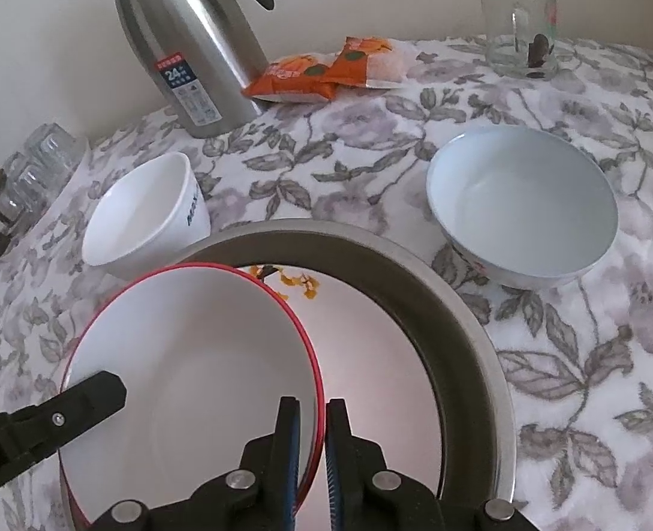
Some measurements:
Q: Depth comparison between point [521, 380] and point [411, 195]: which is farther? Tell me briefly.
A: Point [411, 195], I'd say.
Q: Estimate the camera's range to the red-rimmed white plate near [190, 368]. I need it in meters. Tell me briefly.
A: Around 0.160 m.
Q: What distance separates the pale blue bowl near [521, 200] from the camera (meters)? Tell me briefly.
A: Estimated at 0.210 m.
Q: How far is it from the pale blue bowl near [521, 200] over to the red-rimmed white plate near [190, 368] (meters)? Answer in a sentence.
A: The distance is about 0.215 m.
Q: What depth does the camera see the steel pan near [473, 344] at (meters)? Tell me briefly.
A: Maybe 0.136 m.
